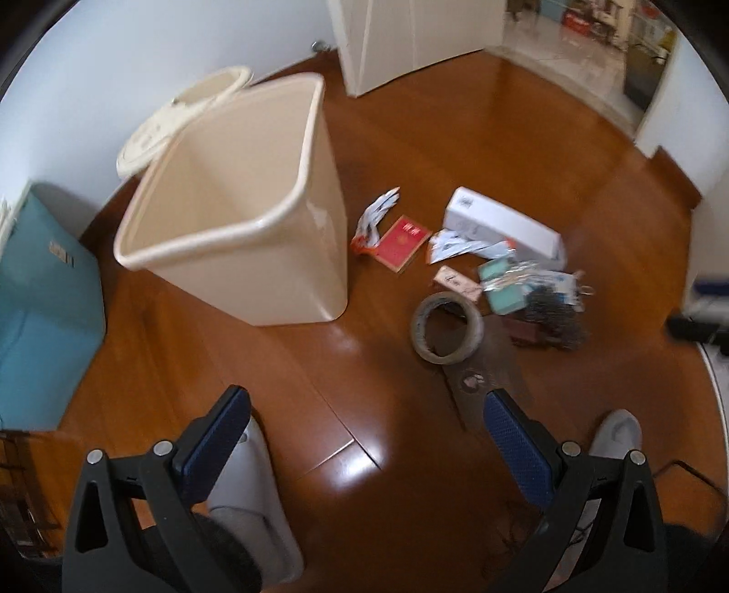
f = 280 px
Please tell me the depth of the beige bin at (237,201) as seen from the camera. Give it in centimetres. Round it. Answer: Approx. 38 cm.
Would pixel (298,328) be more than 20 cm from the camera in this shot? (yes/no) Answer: Yes.
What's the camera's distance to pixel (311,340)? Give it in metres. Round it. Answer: Approx. 0.41 m.
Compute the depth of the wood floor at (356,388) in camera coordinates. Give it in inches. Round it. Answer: Approx. 15 in.
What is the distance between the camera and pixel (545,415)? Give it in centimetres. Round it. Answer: Approx. 32 cm.
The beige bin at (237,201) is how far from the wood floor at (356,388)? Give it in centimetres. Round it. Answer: Approx. 33 cm.
